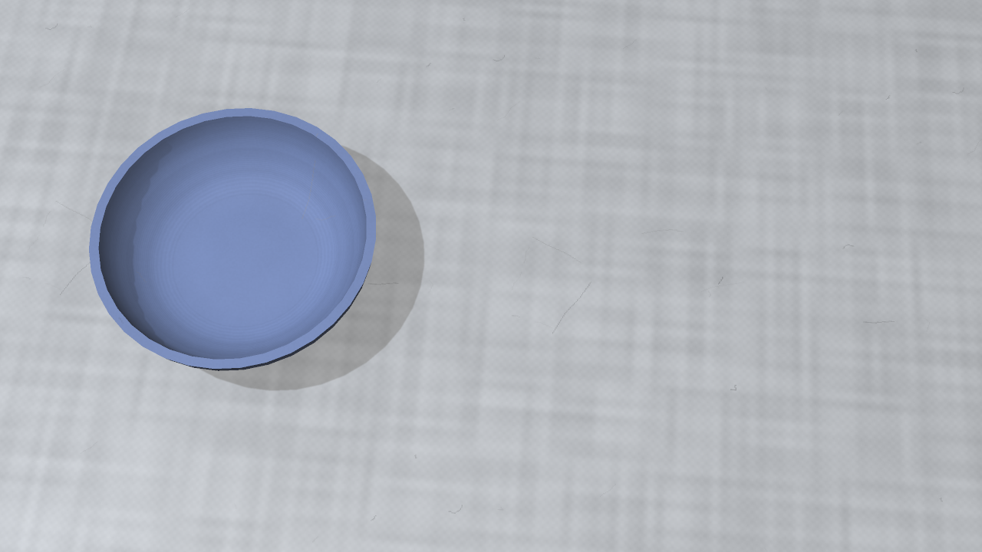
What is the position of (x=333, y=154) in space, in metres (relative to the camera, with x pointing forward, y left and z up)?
(0.399, 0.051, 0.039)

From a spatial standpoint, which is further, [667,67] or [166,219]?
[667,67]

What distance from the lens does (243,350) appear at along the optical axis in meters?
0.387

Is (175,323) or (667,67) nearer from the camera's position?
(175,323)

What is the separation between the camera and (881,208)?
41.6 cm

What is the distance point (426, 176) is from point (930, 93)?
179 mm

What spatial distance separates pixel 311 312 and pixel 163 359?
50 mm

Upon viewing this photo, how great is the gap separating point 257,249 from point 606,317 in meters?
0.116

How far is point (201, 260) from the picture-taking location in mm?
405

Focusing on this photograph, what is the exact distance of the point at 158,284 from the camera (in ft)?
1.312

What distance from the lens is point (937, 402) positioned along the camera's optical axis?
0.390 metres

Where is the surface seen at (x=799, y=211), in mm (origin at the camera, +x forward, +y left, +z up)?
(416, -104, 22)

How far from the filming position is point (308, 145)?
1.329ft

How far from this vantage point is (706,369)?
0.394 metres

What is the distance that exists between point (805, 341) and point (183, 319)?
0.654 feet

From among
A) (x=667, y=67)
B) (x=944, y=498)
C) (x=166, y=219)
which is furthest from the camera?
(x=667, y=67)

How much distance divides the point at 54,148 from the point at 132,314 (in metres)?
0.080

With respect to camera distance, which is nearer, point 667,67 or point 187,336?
point 187,336

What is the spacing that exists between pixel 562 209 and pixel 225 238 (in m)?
0.112

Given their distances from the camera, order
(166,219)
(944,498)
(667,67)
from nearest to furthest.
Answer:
(944,498) < (166,219) < (667,67)

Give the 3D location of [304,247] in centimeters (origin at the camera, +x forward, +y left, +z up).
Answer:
(40.7, 6.1, 0.9)

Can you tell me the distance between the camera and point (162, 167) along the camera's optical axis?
0.405 meters

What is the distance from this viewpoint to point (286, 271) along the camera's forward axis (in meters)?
0.404
